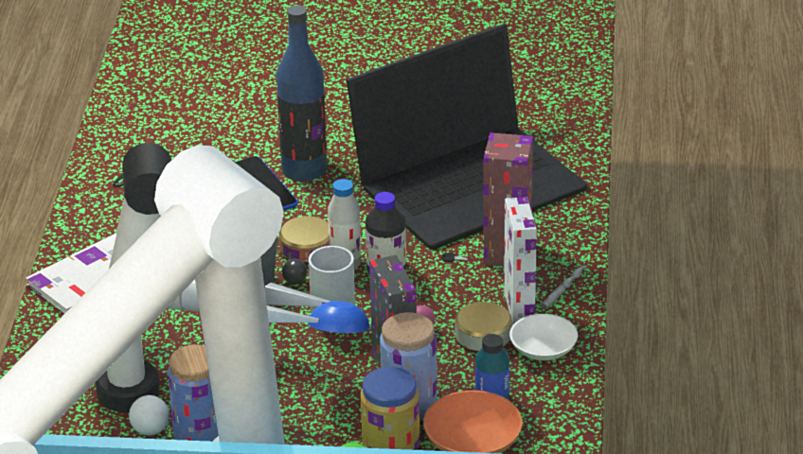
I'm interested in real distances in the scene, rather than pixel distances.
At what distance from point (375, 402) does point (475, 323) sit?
31.1 centimetres

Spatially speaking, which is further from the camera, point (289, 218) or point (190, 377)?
point (289, 218)

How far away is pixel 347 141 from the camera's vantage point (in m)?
4.224

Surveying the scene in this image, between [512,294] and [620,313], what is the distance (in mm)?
1124

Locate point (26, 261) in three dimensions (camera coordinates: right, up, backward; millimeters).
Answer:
(-746, -69, -5041)

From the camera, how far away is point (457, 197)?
406.5cm

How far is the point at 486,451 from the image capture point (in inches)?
138.68

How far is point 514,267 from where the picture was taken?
3.748 metres

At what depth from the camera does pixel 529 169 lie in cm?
385.5

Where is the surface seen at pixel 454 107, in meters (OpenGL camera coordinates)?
(0.086, 0.196, -4.144)

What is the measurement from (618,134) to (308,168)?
4.602ft

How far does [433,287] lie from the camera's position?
3.893 m

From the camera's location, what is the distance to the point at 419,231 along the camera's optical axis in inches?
157.16

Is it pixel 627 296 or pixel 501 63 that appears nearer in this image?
pixel 501 63

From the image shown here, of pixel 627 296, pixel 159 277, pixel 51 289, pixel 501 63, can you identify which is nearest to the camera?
pixel 159 277

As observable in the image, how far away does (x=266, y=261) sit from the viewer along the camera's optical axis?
386.0cm

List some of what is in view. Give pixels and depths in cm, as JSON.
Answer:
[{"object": "ball", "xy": [294, 271], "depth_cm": 387.7}, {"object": "bottle", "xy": [301, 104], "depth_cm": 404.5}]

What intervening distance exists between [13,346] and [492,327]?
0.717m
